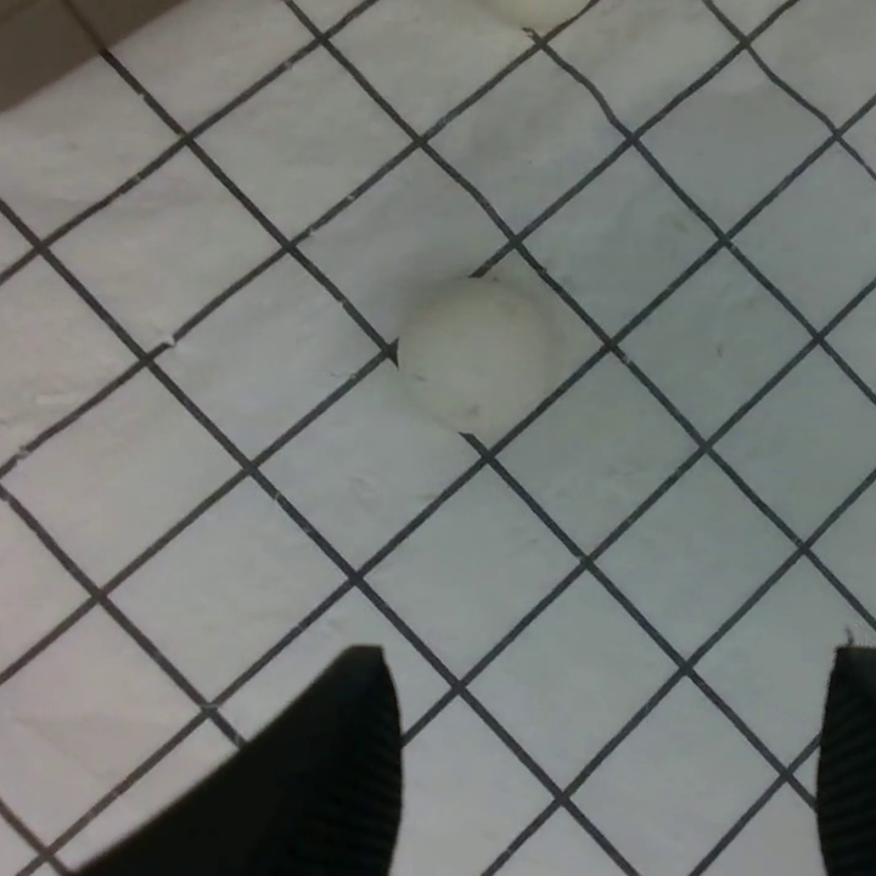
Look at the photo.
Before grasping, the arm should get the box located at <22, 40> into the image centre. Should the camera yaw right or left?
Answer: left
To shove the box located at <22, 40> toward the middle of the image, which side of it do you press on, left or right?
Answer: left
